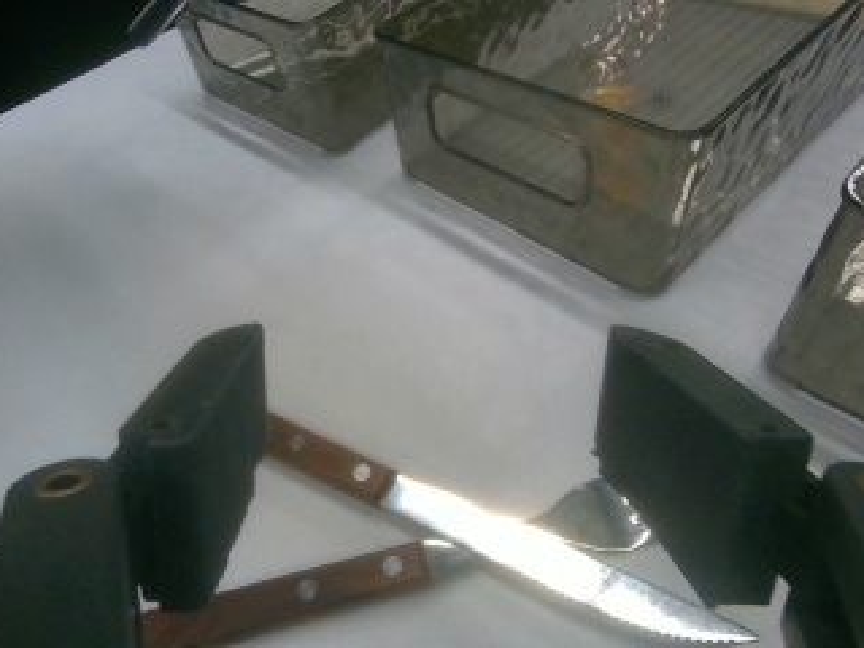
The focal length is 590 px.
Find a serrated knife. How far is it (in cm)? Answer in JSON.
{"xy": [522, 546], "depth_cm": 17.9}
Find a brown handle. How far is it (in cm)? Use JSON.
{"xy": [282, 600], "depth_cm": 17.5}
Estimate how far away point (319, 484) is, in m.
0.209
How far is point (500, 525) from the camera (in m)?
0.184
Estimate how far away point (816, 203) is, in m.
0.254
